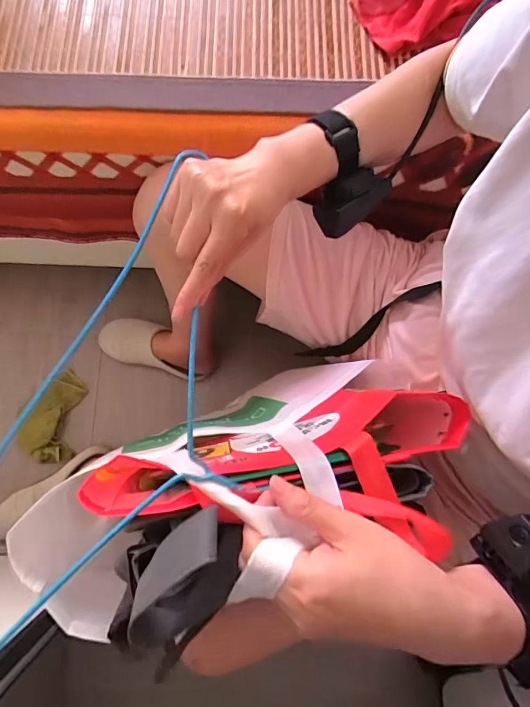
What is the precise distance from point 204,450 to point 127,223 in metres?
0.358

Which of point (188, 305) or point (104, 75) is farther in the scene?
point (104, 75)

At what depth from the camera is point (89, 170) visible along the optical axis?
478 mm

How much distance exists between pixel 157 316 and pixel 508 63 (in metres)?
0.709

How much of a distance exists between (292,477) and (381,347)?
0.229 meters

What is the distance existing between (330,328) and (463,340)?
0.739 feet

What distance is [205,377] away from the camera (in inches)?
33.21

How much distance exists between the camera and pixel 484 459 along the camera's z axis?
0.422 m

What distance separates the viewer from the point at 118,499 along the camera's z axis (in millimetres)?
336

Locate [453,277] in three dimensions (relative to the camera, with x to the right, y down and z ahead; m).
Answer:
(0.139, -0.058, 0.323)

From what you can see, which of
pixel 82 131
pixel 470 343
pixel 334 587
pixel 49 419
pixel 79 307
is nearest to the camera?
pixel 334 587

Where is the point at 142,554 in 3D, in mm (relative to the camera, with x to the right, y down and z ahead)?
(-91, 146, 308)

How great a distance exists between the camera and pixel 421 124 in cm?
36.2

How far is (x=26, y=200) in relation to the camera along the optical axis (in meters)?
0.533

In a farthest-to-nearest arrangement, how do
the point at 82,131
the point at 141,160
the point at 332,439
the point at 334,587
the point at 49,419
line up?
the point at 49,419
the point at 141,160
the point at 82,131
the point at 332,439
the point at 334,587

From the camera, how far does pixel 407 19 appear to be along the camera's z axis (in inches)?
17.45

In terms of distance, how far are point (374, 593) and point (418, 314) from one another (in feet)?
0.954

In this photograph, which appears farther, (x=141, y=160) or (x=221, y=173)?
(x=141, y=160)

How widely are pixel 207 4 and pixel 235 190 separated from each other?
31.1cm

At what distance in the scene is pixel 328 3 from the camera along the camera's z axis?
1.504ft

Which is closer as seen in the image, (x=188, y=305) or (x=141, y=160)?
(x=188, y=305)

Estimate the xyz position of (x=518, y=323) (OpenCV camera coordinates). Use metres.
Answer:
(0.162, -0.021, 0.284)

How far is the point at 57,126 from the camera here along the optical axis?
0.408m
